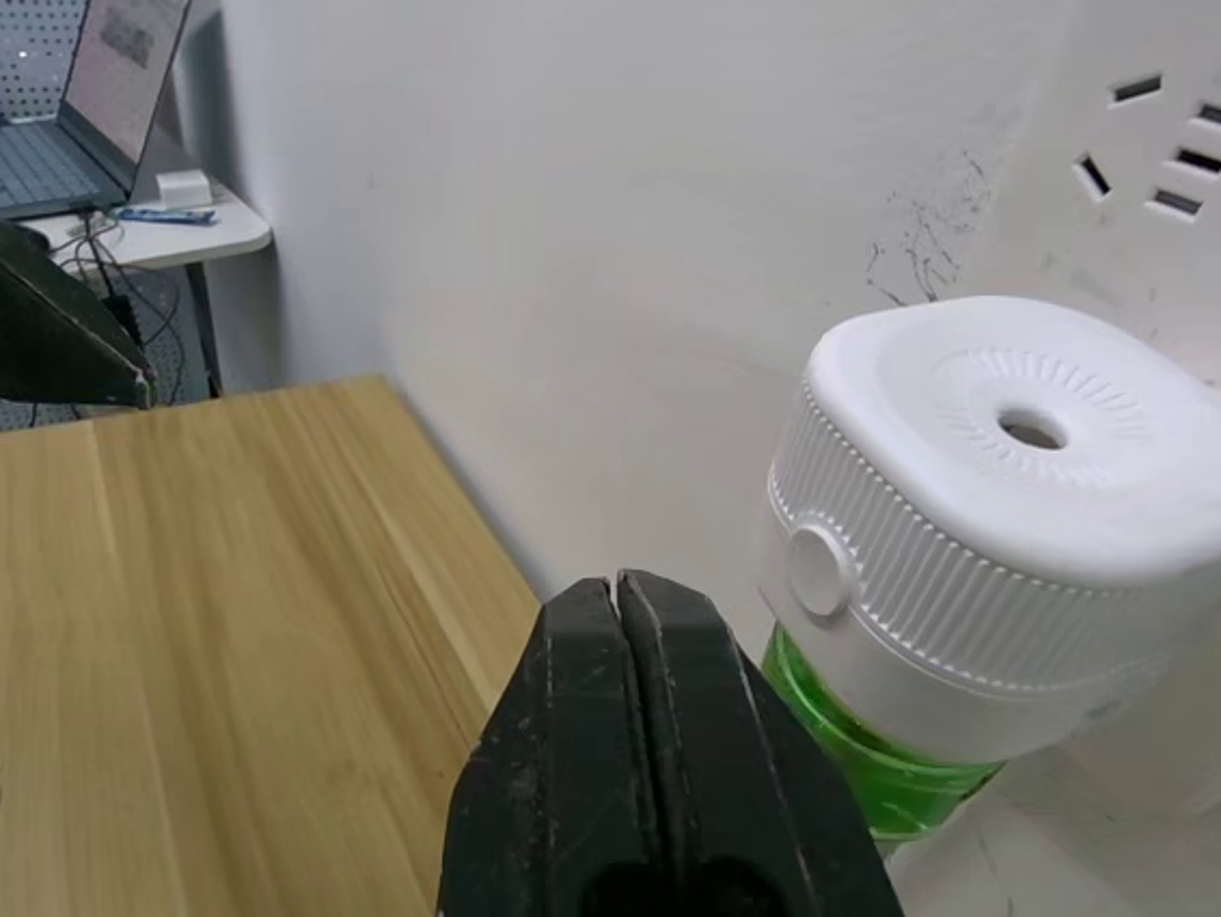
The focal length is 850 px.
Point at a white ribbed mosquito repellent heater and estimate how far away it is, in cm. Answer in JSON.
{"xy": [999, 516], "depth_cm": 9.1}
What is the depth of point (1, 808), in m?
0.331
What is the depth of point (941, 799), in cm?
12.5
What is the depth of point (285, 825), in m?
0.340
